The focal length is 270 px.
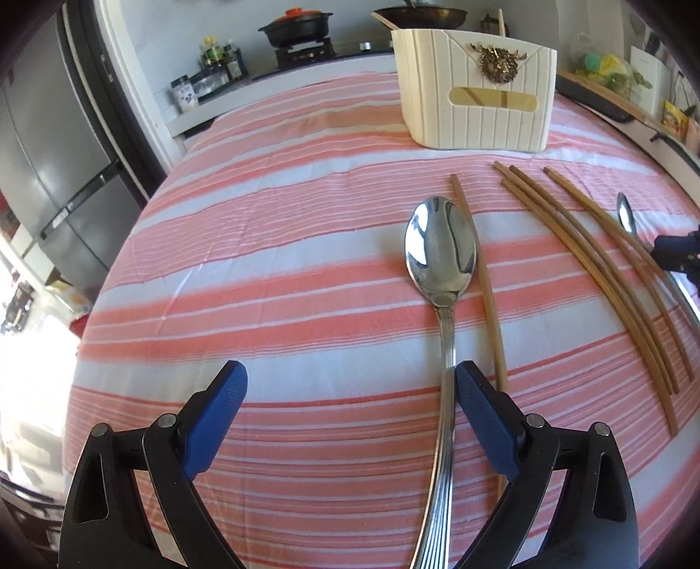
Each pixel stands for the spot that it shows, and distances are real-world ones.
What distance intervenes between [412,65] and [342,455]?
0.287 meters

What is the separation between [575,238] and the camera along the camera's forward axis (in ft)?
0.452

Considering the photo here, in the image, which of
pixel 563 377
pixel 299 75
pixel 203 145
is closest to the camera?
pixel 563 377

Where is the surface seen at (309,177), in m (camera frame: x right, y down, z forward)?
(-0.034, -0.102, 0.229)

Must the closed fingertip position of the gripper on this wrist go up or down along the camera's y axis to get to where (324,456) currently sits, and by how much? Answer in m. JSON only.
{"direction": "down", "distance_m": 0.037}

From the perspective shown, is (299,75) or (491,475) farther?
(299,75)

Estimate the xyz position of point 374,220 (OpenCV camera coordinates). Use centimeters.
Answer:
(1.8, -4.7, 18.0)

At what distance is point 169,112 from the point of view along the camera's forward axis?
0.513 meters

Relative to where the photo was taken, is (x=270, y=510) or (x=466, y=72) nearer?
(x=270, y=510)

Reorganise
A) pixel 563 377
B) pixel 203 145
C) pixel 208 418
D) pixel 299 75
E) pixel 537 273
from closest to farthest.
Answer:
pixel 208 418
pixel 563 377
pixel 537 273
pixel 203 145
pixel 299 75

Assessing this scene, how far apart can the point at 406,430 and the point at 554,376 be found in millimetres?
77

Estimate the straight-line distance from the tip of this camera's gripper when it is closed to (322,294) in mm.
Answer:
41

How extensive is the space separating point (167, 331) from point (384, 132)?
28.4 cm

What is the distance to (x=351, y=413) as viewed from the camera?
11.0 cm

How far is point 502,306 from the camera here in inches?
4.95

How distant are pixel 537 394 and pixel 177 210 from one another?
348 millimetres

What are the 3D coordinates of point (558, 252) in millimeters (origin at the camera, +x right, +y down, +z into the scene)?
(138, -24, 137)

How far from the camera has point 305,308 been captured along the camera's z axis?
14.7cm

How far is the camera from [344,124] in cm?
29.7

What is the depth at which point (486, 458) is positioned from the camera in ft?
0.281

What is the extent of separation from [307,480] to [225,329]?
97mm

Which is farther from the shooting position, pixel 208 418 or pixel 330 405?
pixel 330 405

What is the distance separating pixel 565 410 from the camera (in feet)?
0.283

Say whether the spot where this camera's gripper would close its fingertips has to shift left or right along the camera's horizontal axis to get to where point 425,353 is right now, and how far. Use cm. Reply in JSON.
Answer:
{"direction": "right", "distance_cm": 3.7}

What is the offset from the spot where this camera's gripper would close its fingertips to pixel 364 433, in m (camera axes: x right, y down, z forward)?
(0.007, 0.026, -0.027)

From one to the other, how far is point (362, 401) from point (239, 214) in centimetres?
18.5

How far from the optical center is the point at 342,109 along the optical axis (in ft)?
1.126
